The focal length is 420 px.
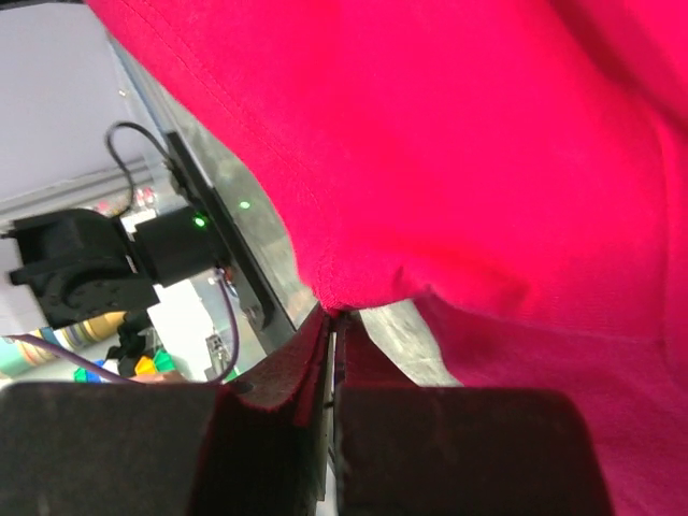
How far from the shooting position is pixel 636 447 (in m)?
0.094

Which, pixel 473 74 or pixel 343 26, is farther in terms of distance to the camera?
pixel 343 26

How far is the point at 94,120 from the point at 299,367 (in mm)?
630

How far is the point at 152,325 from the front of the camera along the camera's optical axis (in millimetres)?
2222

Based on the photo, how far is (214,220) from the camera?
1.191ft

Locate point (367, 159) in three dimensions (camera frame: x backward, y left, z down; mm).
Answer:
(-123, -4, -28)

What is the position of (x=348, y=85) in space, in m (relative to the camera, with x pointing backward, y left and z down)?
(-0.119, 0.001, -0.048)

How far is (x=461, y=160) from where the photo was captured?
101 mm

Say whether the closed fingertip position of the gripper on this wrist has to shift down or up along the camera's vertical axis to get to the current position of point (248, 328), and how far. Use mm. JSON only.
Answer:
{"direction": "down", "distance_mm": 62}

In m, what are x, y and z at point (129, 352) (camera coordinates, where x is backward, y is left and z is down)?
(-2.149, 1.142, 0.492)

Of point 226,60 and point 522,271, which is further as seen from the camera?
point 226,60

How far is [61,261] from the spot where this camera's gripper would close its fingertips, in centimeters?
25.1

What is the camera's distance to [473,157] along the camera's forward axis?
9.8 centimetres

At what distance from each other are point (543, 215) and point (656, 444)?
0.182 ft

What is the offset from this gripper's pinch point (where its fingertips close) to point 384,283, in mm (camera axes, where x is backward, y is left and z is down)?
(24, -15, -10)

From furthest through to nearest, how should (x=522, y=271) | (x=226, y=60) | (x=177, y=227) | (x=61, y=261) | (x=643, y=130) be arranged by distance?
(x=177, y=227) > (x=61, y=261) > (x=226, y=60) > (x=522, y=271) > (x=643, y=130)

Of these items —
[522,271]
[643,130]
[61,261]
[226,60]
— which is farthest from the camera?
[61,261]

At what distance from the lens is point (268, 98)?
0.137m

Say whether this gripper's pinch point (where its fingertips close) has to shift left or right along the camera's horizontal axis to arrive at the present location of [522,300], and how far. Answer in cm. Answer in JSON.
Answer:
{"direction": "right", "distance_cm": 4.5}

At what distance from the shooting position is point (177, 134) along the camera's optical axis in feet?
1.296

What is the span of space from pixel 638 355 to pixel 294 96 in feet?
0.374

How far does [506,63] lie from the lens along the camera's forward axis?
0.082 meters

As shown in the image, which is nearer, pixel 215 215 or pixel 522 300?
pixel 522 300

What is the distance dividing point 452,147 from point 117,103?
610mm

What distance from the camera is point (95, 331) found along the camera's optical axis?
2.316 metres

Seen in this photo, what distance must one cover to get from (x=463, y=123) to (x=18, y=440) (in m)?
0.094

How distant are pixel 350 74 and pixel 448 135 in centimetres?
3.6
